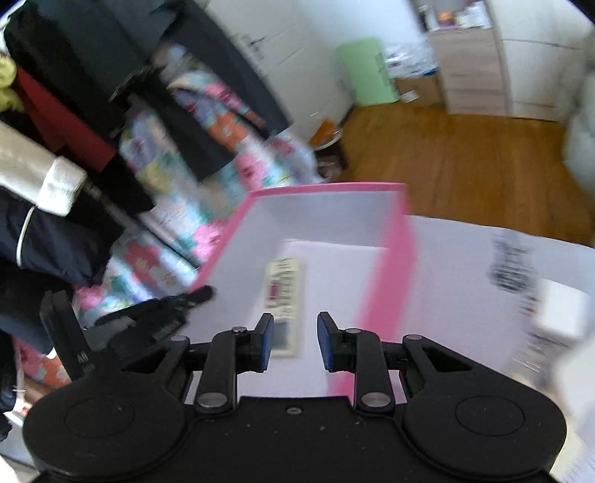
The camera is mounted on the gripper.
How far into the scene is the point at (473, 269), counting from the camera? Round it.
Close to 26 cm.
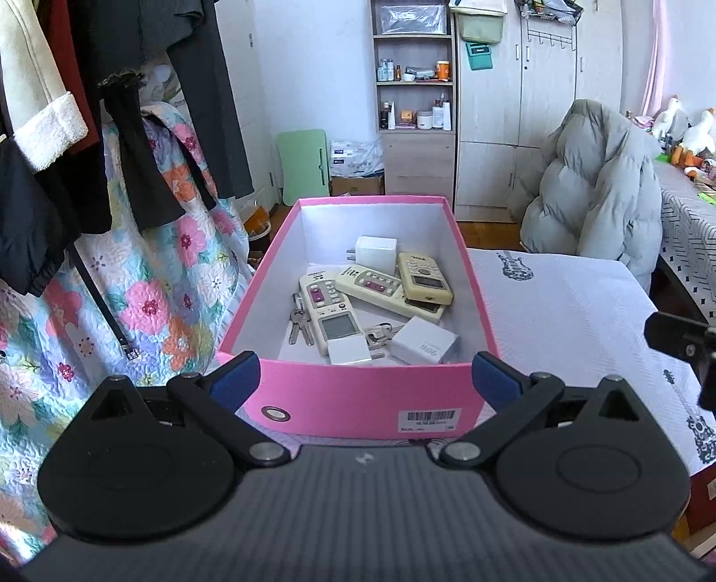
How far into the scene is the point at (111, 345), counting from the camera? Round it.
Close to 65 cm.
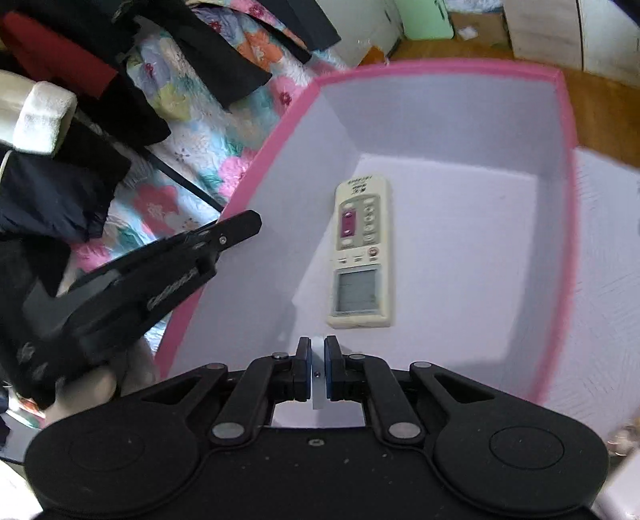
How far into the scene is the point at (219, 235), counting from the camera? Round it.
Close to 18 cm.
